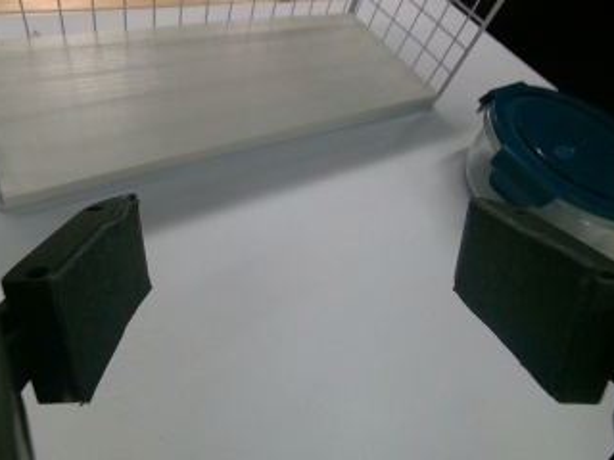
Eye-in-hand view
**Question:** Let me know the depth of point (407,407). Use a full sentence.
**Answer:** The camera depth at point (407,407) is 24.5 centimetres.

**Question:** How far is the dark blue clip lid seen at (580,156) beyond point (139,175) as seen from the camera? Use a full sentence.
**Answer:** The distance from the camera to the dark blue clip lid seen at (580,156) minus the distance to point (139,175) comes out to 5.1 centimetres.

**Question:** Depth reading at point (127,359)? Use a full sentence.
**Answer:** The estimated depth of point (127,359) from the camera is 20.9 centimetres.

